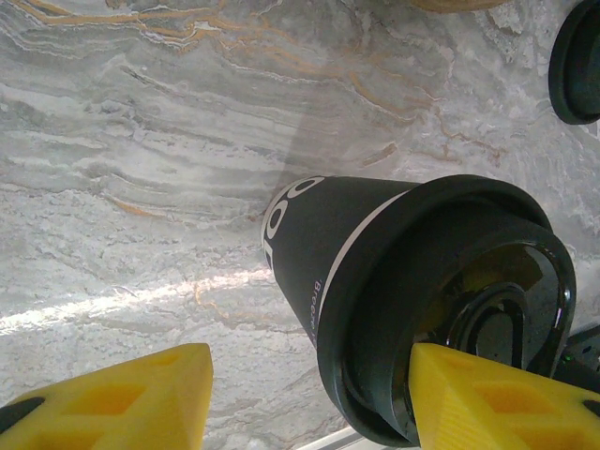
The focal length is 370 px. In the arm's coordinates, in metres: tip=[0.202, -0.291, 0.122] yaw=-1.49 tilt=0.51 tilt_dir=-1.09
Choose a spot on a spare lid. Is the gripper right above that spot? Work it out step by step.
Spare lid: pixel (577, 61)
Spot straight below the gripper: (210, 247)
Error right in the picture ≈ 0.255 m
Error up in the picture ≈ 0.103 m
Picture right, in the arm's axes = (cos(yaw), sin(yaw)) = (cos(-1.49), sin(-1.49)) = (0.081, -0.997)
Picture up, in the arm's axes = (-sin(yaw), cos(yaw)) = (0.997, 0.081)
Move = error right × picture right + error up × picture up = 0.255 × (0.081, -0.997) + 0.103 × (0.997, 0.081) = (0.123, -0.246) m
Target = tip + move = (0.202, -0.291) + (0.123, -0.246) = (0.325, -0.537) m
Length of the move = √(0.123² + (-0.246)²) = 0.275 m
Lined up (within 0.02 m)? 0.275 ≥ 0.02, so no
